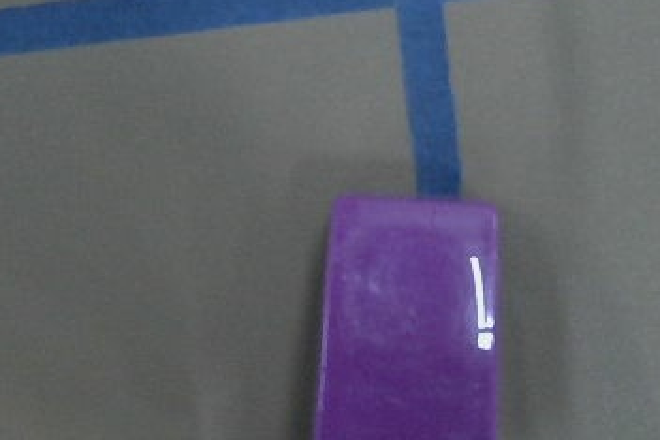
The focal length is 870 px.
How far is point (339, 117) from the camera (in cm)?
18.4
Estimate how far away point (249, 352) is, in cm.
18.3
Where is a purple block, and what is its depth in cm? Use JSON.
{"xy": [407, 377], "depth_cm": 15.1}
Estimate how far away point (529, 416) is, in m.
0.181
